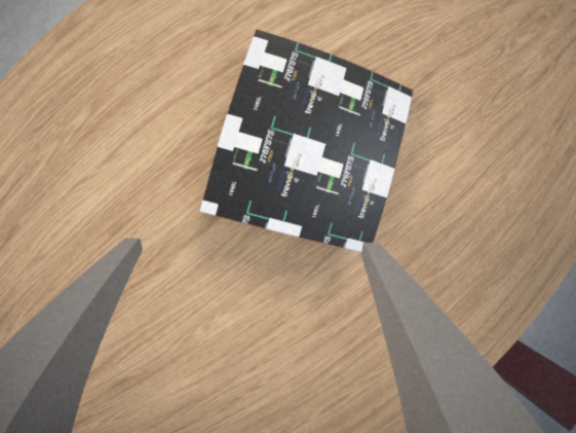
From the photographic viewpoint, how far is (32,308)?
222mm

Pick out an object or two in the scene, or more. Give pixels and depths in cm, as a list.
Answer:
- box (307, 145): 20.6 cm

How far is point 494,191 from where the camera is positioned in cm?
29.4

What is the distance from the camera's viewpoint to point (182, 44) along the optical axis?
21.5 cm

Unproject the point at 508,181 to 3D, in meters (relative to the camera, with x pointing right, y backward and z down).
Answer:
(0.266, -0.297, -0.040)

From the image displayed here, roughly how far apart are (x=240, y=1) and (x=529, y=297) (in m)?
0.520

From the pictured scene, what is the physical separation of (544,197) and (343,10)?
359 mm

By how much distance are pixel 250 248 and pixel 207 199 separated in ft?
0.228

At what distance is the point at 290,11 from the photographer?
226mm

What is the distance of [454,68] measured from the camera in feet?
0.861

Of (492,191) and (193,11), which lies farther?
(492,191)

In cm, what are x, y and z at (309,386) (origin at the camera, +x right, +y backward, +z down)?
(2.3, -28.8, 18.0)

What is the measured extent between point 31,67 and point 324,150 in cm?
28.4

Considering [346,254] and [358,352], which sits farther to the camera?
[358,352]

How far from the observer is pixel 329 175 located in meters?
0.212

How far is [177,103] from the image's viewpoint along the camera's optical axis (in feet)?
0.733

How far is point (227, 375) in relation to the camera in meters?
0.269
